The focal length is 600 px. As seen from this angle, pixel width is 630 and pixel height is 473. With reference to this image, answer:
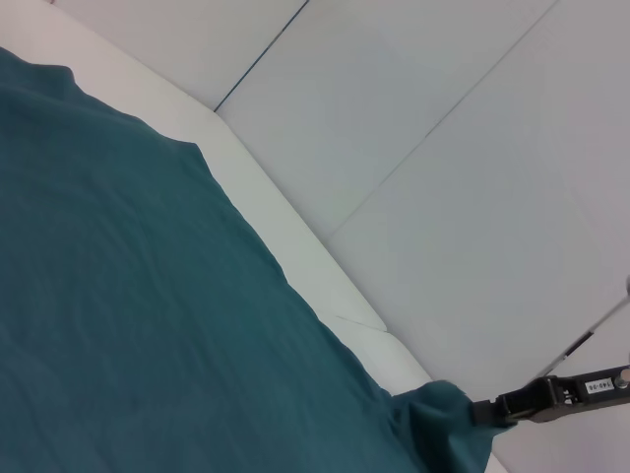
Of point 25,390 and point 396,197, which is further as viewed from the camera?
point 396,197

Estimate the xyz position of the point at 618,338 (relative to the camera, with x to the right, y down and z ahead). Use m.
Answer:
(0.384, 0.121, 0.749)

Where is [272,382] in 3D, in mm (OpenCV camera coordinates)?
(-28, 111, 468)

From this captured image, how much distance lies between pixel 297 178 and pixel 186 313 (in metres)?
0.634

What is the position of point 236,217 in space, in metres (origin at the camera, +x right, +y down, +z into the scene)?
(-0.086, -0.028, 0.719)

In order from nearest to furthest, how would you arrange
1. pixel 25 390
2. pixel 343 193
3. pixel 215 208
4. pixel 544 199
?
pixel 25 390 → pixel 215 208 → pixel 544 199 → pixel 343 193

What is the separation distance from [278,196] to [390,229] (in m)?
0.203

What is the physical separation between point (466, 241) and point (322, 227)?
0.249m

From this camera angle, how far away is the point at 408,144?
955 millimetres

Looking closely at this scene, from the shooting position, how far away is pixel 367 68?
101.8 centimetres

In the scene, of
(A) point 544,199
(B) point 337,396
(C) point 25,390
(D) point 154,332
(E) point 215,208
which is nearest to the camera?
(C) point 25,390

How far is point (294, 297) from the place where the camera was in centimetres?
66.1

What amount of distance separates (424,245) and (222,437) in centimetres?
60.0

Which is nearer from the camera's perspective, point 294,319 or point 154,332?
point 154,332

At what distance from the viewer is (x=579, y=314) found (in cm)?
77.8

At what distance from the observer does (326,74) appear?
1063 millimetres

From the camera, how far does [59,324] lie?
0.333 m

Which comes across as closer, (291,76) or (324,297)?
(324,297)

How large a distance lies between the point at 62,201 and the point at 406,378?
0.484 meters

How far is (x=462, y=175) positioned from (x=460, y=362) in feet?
0.894

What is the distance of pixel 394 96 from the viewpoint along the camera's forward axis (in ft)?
3.224

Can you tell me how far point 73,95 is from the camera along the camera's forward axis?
0.600 meters

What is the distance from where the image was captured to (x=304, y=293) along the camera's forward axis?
72.0 cm
